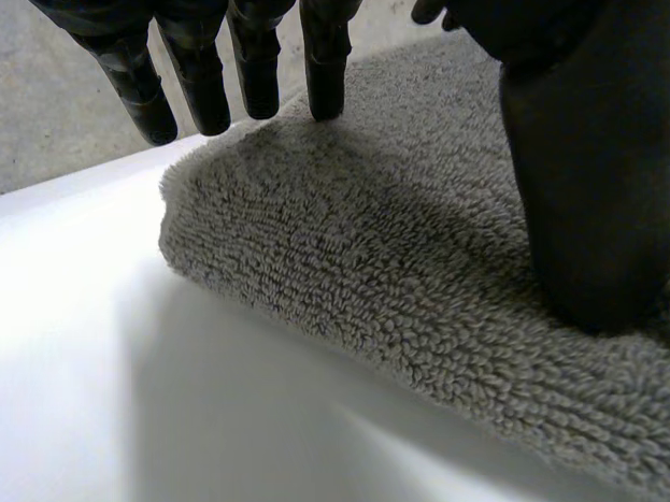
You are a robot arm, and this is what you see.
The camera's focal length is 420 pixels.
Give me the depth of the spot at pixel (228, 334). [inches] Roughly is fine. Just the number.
9
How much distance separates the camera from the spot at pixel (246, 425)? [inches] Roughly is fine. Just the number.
7
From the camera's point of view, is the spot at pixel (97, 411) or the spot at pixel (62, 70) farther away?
spot at pixel (62, 70)
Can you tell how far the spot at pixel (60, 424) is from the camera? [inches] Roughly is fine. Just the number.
8
